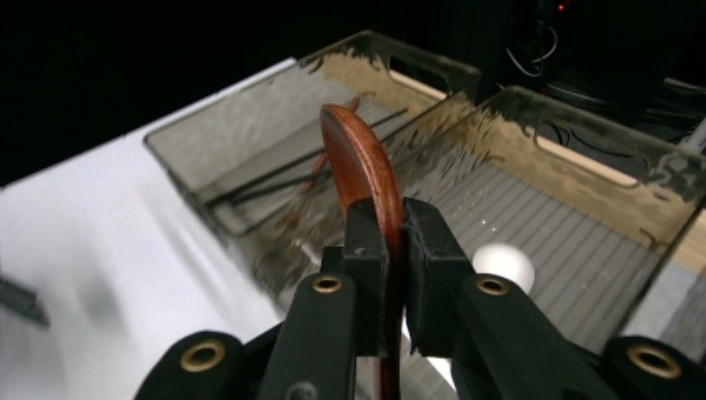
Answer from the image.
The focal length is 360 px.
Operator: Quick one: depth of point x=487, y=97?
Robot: 137.6 cm
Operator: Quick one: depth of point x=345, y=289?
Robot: 6.7 cm
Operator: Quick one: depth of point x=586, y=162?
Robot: 29.4 cm
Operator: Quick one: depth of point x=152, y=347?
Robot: 25.4 cm
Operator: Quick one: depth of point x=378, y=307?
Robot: 7.4 cm
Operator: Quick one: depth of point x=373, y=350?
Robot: 7.4 cm
